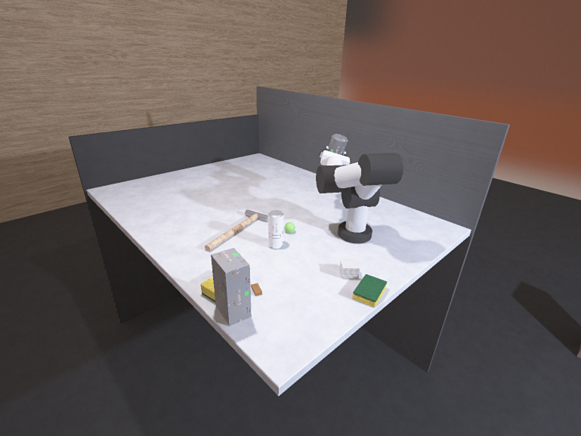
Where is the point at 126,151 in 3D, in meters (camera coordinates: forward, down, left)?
(1.664, -0.337, 0.831)

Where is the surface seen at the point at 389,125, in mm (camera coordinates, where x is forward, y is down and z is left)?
(1485, -420, -452)

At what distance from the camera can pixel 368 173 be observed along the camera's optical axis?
100.2cm

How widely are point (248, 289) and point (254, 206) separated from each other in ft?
2.308

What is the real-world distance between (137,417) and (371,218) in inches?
54.59

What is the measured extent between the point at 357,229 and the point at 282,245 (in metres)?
0.291

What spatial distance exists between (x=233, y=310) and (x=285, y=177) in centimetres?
112.7

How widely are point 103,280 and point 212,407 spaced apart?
4.391ft

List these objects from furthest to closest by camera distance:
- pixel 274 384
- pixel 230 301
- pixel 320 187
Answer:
pixel 320 187 > pixel 230 301 > pixel 274 384

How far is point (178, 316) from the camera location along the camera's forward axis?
2.057 meters

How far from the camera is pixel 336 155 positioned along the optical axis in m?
1.310

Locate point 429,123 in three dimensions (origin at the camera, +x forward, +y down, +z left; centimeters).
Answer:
(135.0, -39.2, -57.7)

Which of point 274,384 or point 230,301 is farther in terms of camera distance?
point 230,301

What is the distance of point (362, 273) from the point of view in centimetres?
105.7

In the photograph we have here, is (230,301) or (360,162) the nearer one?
(230,301)

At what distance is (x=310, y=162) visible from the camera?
1925mm

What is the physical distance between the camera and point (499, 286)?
241.9 cm

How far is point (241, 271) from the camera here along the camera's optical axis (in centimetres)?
79.0

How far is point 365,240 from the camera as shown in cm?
122.2

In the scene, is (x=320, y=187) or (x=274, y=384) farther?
(x=320, y=187)

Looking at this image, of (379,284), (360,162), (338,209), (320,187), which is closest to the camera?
(379,284)

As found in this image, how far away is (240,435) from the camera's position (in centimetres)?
143.5

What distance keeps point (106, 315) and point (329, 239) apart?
63.76 inches
